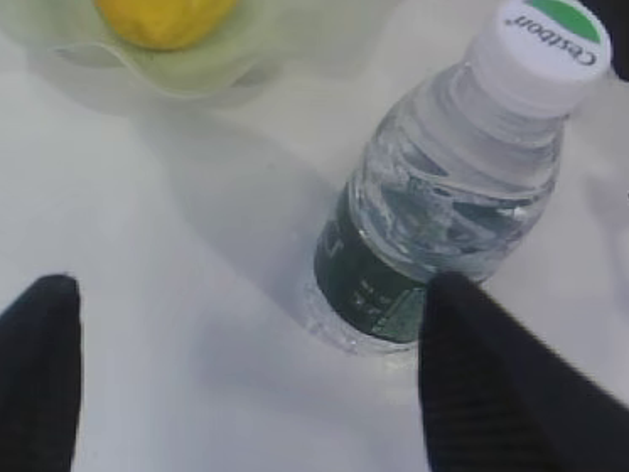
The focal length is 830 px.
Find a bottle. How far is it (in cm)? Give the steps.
Pixel: (454, 182)
Edges: (391, 110), (528, 230)
Span in pixels = √((528 - 391)² + (230 - 110)²) = 182 px
Real span ≈ 5.6 cm
Distance = focal length · real span / span in pixels = 830 · 5.6 / 182 = 25.5 cm
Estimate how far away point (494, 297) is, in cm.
36.7
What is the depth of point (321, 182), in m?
0.384
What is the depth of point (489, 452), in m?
0.092
